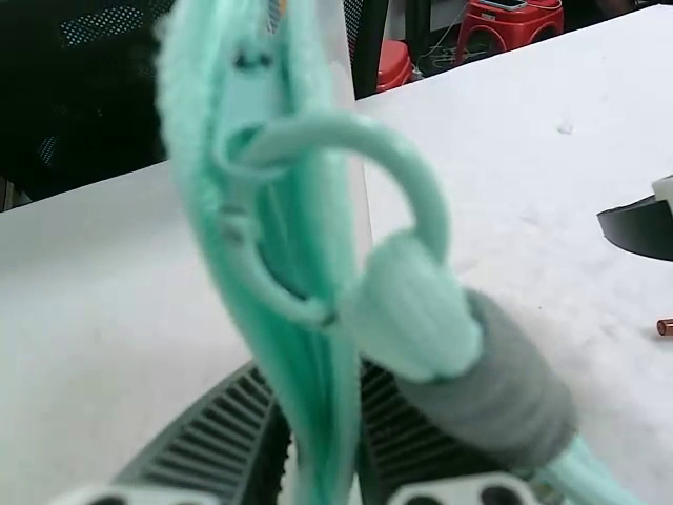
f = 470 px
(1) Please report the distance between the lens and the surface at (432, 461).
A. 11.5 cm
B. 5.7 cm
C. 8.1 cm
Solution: C
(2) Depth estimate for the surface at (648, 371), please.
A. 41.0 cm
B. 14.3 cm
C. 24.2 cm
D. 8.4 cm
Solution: C
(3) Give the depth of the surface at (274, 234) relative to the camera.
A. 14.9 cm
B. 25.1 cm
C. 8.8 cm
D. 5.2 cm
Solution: C
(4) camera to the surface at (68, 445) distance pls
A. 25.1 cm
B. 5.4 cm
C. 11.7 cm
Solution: A
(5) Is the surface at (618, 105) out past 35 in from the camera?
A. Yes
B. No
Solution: B
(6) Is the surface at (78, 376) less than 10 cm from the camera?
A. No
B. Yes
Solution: A
